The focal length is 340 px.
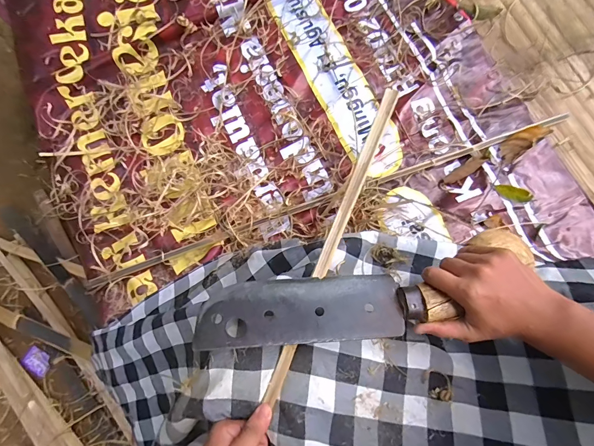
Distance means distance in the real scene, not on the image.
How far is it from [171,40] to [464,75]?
1.890 ft

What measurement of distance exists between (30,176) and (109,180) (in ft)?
2.40

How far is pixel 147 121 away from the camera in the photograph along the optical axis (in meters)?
0.63

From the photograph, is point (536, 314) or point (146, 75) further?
point (146, 75)

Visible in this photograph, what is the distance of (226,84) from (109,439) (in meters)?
0.95

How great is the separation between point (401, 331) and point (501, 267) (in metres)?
0.12

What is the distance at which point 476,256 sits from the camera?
1.158 feet

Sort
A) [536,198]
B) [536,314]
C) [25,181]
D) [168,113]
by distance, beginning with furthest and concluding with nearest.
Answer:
[25,181]
[168,113]
[536,198]
[536,314]

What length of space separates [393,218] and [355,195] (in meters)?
0.21

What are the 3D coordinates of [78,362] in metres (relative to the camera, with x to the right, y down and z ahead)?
(-0.603, 0.386, 0.938)

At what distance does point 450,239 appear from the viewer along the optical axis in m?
0.56

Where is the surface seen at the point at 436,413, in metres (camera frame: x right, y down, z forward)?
(0.158, 0.217, 0.382)

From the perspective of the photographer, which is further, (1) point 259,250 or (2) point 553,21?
(2) point 553,21

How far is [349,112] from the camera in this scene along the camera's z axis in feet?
2.04

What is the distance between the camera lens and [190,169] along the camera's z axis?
606mm

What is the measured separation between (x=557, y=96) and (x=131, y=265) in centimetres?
82.7

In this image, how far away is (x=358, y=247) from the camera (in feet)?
1.53

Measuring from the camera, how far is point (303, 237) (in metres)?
0.58

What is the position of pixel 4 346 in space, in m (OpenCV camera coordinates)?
(-0.829, 0.349, 0.964)

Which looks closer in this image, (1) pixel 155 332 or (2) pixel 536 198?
(1) pixel 155 332

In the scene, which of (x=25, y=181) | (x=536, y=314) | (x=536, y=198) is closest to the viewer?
(x=536, y=314)

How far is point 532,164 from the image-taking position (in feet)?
1.92

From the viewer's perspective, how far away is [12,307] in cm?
97.1
